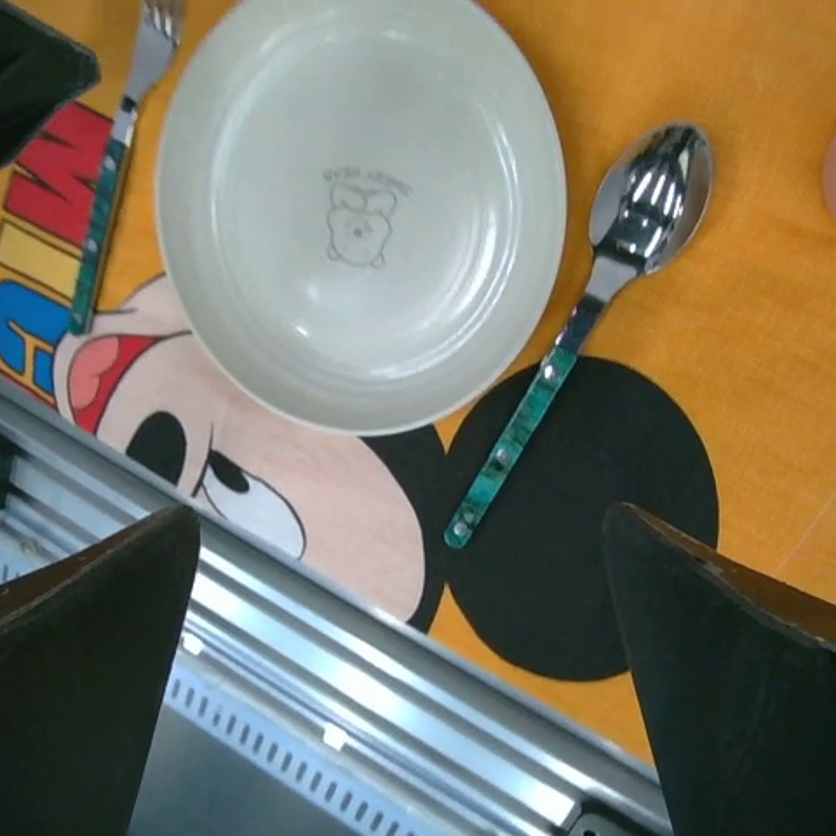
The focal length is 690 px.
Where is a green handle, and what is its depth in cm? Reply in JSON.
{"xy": [112, 173], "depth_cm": 35.8}
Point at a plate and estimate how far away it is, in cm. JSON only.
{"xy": [364, 183], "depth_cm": 31.5}
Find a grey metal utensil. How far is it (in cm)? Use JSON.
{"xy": [653, 195], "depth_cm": 25.6}
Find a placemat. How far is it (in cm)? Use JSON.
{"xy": [770, 392], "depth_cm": 28.1}
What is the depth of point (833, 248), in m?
0.26
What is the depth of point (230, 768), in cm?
44.6
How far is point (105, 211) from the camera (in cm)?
36.5
